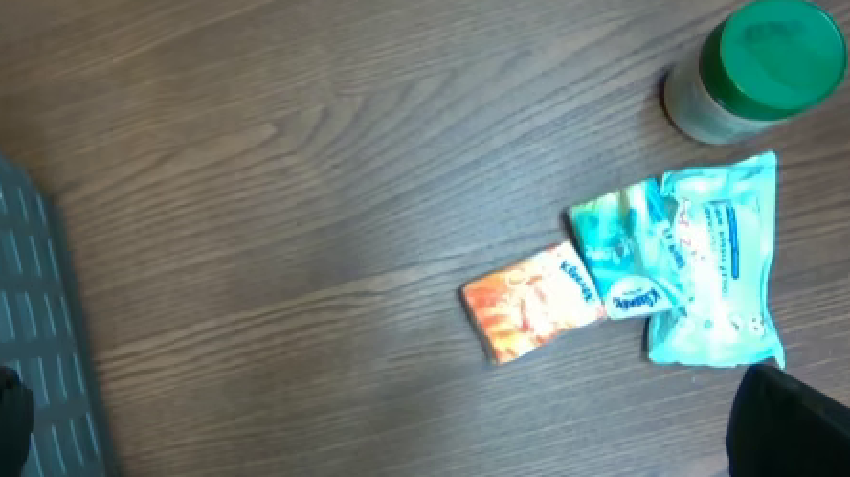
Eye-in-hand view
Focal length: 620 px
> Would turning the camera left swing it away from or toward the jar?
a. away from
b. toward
a.
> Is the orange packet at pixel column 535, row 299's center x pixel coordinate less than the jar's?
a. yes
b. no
a.
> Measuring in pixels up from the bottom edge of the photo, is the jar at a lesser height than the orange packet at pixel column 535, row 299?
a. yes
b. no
b.
